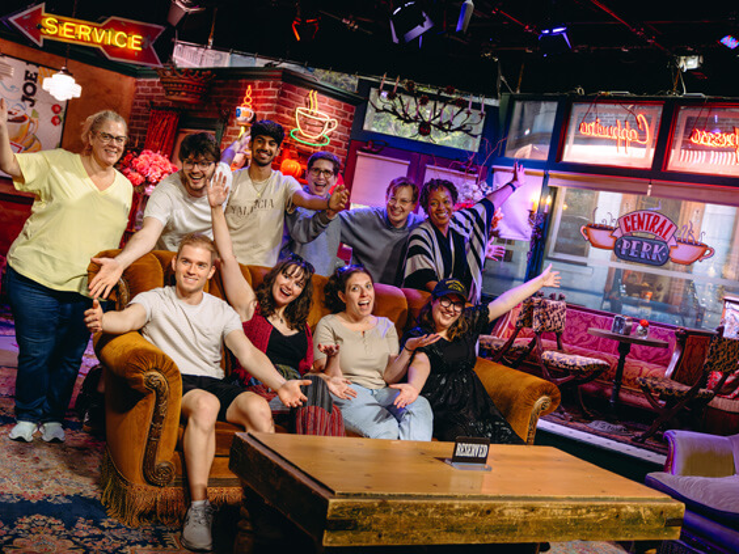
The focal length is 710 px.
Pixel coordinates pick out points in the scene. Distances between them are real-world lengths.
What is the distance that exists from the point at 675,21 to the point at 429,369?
20.9 feet

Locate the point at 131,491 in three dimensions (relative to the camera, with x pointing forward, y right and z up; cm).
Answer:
(293, -97, -88)

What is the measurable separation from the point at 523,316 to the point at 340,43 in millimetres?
4578

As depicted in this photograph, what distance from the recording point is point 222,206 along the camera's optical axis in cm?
364

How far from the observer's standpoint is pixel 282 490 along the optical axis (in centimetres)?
232

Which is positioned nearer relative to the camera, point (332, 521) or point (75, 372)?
point (332, 521)

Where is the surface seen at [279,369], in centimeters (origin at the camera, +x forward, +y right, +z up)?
(354, -44, -46)

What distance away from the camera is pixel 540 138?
1055 centimetres

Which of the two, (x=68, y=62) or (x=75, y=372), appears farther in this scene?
(x=68, y=62)

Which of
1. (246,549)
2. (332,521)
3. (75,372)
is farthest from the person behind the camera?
(75,372)

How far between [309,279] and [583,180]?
742 cm

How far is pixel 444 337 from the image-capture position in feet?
12.6

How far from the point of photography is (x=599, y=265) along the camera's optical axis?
10068 mm

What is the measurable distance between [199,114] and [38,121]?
206 centimetres

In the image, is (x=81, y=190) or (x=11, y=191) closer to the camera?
(x=81, y=190)

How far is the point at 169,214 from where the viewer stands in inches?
145

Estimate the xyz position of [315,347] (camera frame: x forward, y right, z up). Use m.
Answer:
(3.58, -0.27, -0.35)

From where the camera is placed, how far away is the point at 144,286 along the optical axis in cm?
350

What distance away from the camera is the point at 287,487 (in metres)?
2.30

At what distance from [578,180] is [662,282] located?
72.6 inches

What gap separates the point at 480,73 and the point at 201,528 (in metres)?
9.06

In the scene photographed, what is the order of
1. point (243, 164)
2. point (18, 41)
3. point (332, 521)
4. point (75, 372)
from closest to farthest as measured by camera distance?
point (332, 521) < point (75, 372) < point (243, 164) < point (18, 41)

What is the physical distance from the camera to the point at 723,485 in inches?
143
